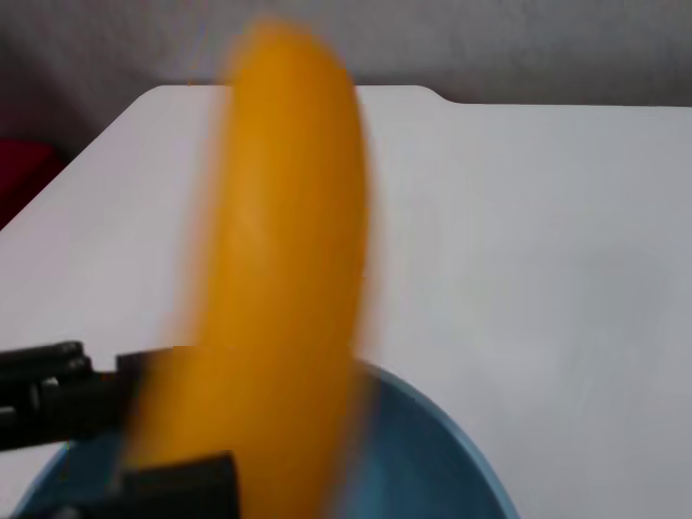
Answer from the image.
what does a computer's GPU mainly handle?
Graphics and parallel computation

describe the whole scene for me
A long, rounded yellow-orange object fills the middle of the view, blurred by motion, with black gripper parts at the lower left. Below it is part of a round blue item, apparently a bowl or plate. The rest is a mostly empty white tabletop against a grey background, with something dark red at the left edge.

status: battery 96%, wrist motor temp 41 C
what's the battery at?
96%

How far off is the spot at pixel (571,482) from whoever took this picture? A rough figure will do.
Its depth is about 296mm.

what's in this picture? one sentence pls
A blurry, long yellow-orange object is close to the camera by black gripper parts, with a round blue item below it and a white table behind.

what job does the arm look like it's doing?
Probably moving a long object to or from a container

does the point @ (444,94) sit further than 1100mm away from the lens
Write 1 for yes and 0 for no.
0

